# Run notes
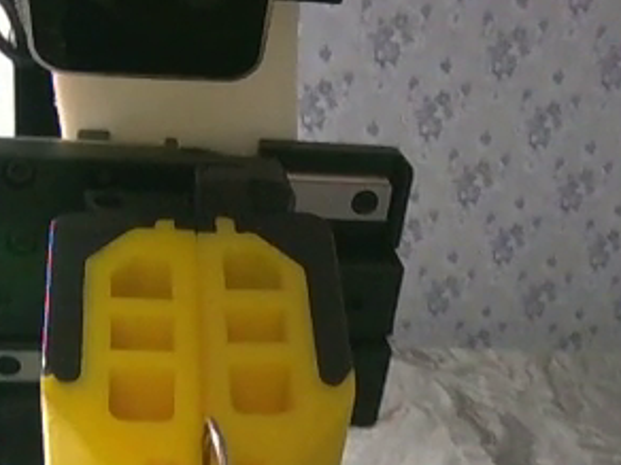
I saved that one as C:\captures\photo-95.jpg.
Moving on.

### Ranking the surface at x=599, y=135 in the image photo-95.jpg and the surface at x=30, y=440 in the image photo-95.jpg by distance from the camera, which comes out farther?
surface at x=599, y=135 in the image photo-95.jpg

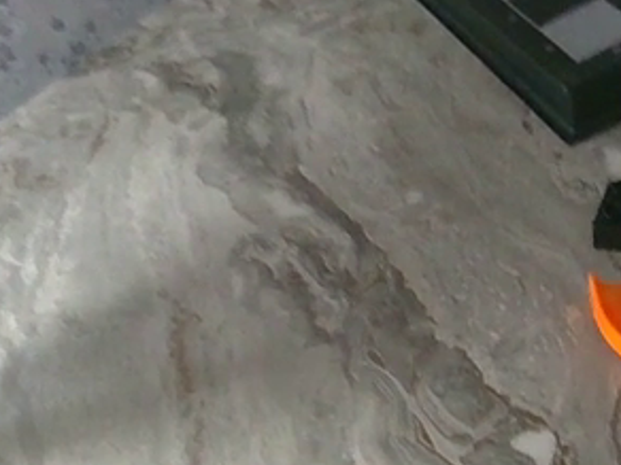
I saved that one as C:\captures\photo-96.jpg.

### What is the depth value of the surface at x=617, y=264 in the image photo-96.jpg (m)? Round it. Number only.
0.43

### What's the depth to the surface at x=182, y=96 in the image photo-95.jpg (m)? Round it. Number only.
0.18

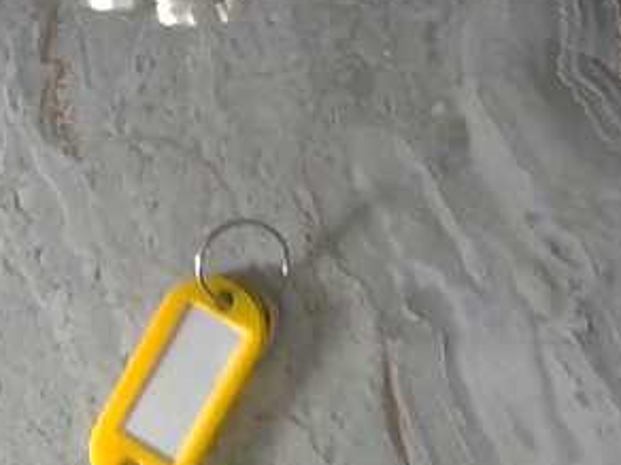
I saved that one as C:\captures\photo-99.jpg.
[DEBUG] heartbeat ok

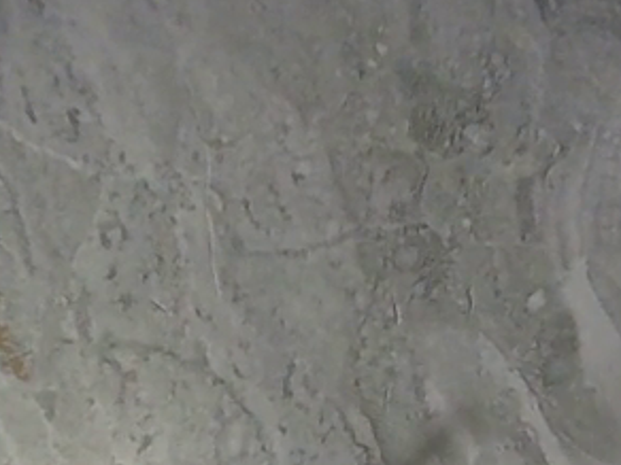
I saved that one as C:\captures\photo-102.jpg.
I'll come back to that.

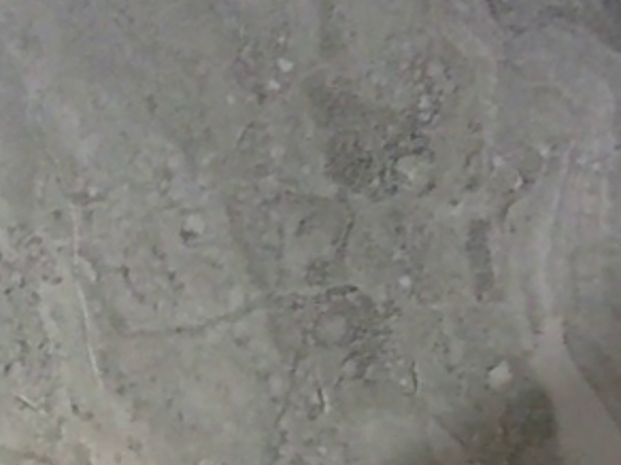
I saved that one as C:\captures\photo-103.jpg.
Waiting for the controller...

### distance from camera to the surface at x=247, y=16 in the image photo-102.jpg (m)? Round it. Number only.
0.12

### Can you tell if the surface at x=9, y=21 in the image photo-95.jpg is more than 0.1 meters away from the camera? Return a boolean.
true

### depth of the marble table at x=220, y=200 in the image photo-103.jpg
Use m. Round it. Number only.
0.09

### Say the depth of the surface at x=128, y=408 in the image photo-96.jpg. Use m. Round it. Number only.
0.45

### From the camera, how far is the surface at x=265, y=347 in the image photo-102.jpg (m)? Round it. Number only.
0.12

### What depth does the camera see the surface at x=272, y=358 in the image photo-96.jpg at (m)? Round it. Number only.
0.45

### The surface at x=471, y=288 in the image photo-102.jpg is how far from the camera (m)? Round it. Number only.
0.12

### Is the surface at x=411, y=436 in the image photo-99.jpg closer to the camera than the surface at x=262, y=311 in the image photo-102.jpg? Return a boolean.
false

